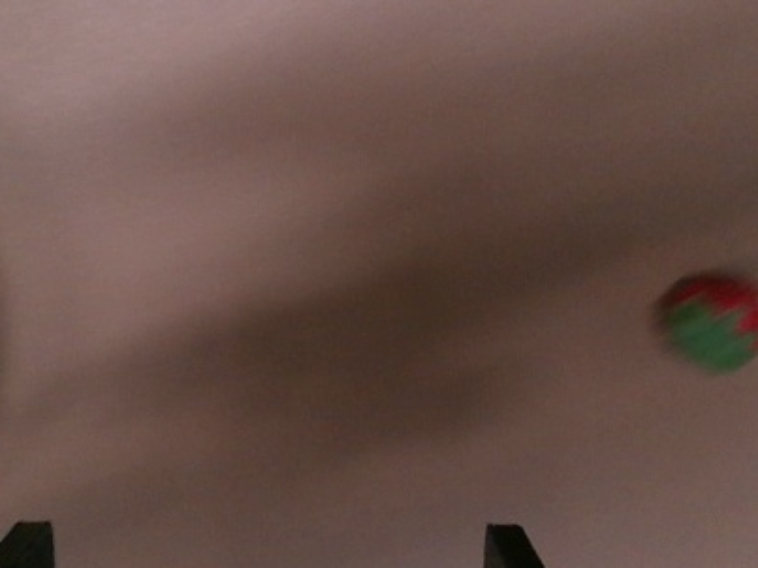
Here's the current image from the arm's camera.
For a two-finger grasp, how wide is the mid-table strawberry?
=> roughly 3.4 centimetres
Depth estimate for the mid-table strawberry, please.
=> It's about 23.9 centimetres away.
